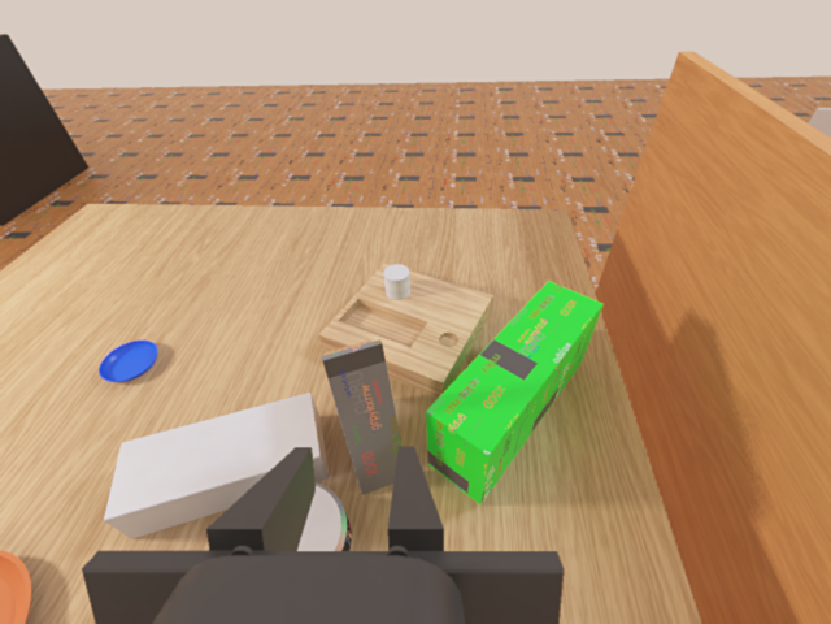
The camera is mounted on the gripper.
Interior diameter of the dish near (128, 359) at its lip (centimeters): 6.3 centimeters
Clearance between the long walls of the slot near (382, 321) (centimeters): 4.6 centimeters
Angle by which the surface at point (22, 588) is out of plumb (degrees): 51°
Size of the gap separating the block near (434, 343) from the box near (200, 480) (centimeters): 8.0 centimeters
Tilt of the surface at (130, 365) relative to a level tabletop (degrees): 1°
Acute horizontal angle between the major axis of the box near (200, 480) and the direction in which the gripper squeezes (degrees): 17°
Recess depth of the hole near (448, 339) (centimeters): 0.7 centimeters
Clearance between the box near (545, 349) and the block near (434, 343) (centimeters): 3.5 centimeters
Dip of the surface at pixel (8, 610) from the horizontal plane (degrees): 1°
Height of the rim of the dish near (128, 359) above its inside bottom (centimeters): 0.8 centimeters
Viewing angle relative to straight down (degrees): 46°
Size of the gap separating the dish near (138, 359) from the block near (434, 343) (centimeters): 20.6 centimeters
